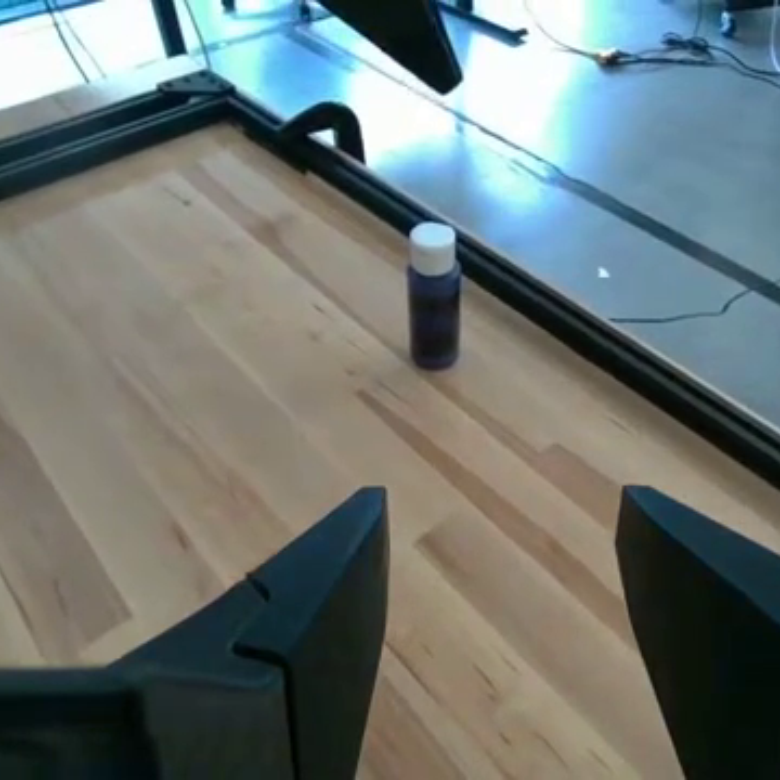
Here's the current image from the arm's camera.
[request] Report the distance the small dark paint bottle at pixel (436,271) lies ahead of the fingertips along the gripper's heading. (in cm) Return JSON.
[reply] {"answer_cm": 32.6}
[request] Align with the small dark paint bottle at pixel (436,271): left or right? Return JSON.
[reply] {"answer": "left"}
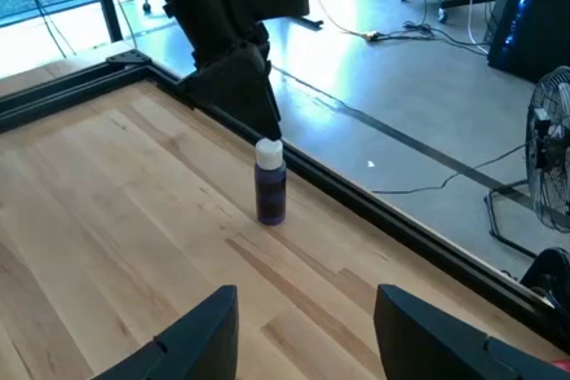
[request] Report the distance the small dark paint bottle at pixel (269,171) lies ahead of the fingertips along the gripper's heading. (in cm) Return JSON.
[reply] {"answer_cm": 32.7}
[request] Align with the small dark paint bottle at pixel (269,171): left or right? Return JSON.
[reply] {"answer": "left"}
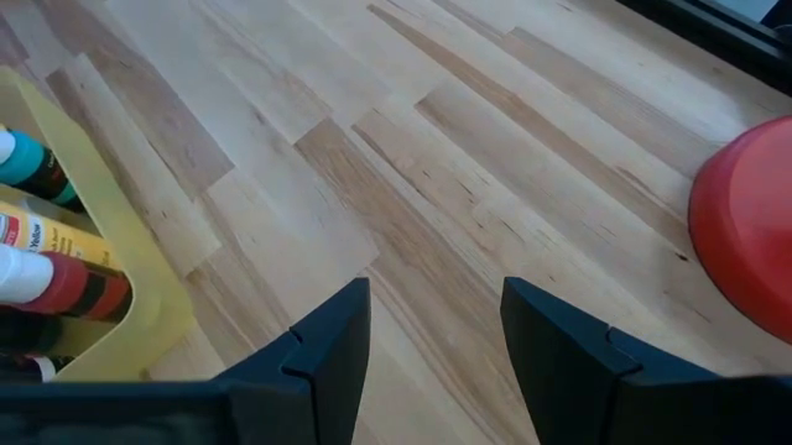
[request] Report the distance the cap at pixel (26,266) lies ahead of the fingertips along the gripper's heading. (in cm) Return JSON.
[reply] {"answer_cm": 8.5}
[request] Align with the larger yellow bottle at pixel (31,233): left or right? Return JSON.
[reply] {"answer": "left"}
